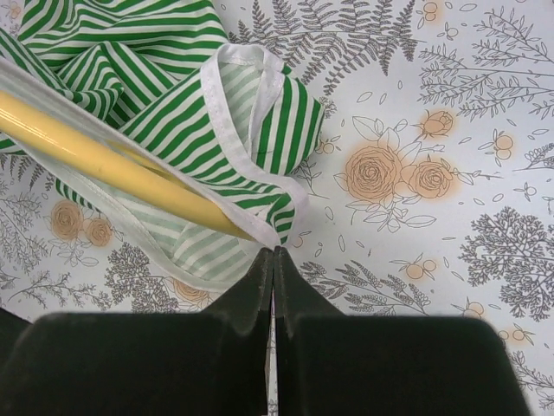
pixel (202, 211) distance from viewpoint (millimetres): 139
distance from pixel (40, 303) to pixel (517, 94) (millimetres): 450
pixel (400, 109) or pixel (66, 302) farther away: pixel (66, 302)
